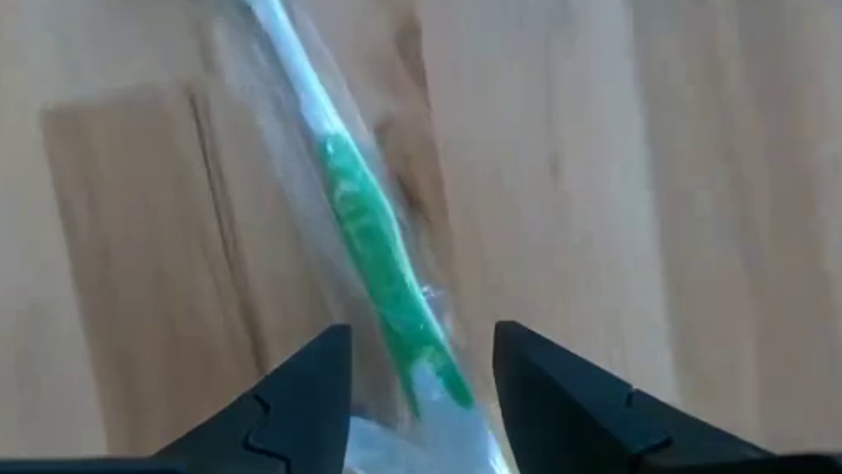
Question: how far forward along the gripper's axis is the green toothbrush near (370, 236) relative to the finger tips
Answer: 1.0 cm.

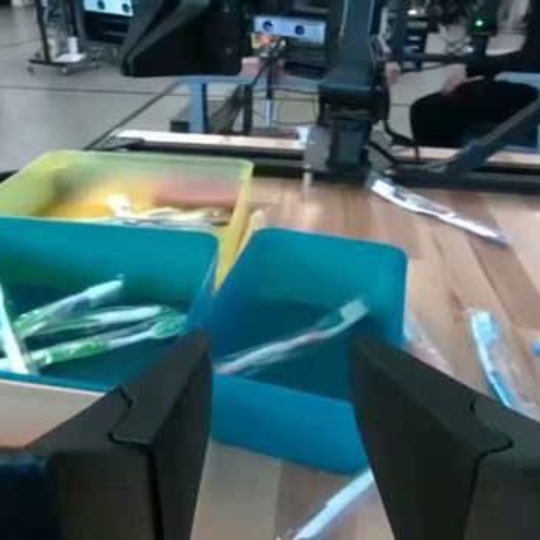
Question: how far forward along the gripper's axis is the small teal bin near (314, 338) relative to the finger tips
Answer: 23.3 cm.

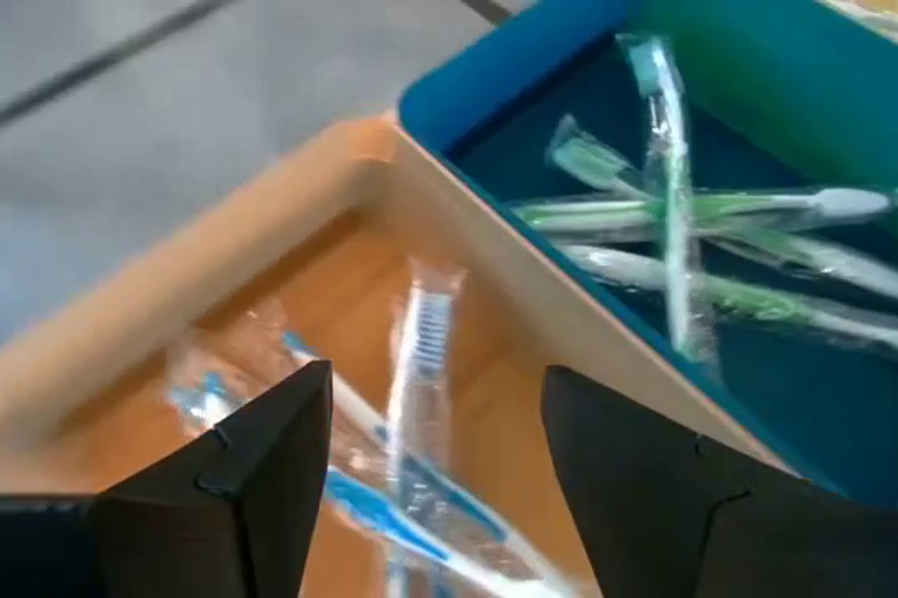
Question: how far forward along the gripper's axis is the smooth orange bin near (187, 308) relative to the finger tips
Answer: 11.6 cm.

